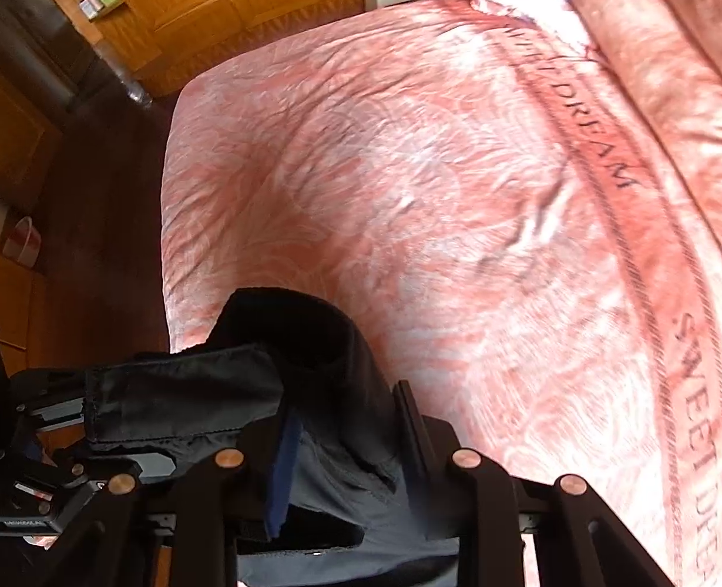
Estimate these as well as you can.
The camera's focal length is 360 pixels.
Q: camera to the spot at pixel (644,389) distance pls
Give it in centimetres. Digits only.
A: 27.5
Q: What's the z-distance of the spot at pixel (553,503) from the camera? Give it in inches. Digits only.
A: 2.6
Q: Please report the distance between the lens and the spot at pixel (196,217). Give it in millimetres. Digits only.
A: 451
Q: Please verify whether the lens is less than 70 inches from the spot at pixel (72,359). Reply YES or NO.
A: YES
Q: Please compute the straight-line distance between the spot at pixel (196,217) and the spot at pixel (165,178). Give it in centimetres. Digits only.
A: 13.1
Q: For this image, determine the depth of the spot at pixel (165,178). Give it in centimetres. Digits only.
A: 50.2
